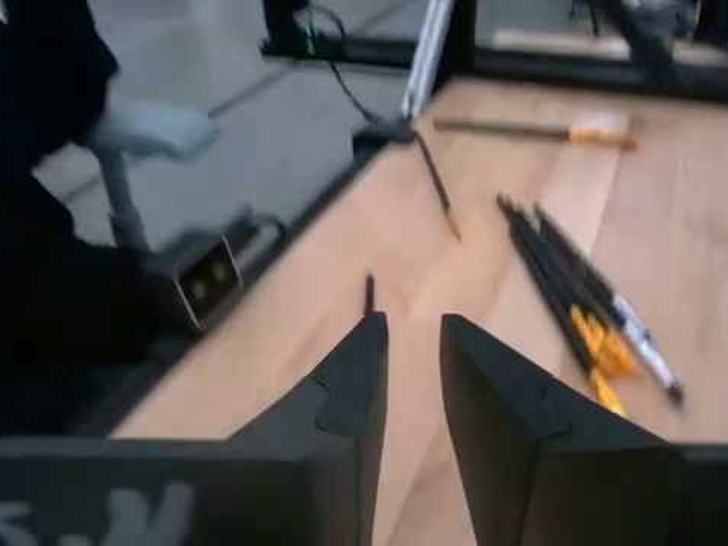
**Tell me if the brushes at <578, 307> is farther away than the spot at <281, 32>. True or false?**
False

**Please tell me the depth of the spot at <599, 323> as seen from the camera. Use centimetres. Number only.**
27.4

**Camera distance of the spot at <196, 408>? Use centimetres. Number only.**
25.7

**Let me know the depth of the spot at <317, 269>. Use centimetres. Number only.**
33.5

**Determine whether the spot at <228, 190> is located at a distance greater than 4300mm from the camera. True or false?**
False

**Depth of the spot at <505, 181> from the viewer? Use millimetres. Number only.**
399

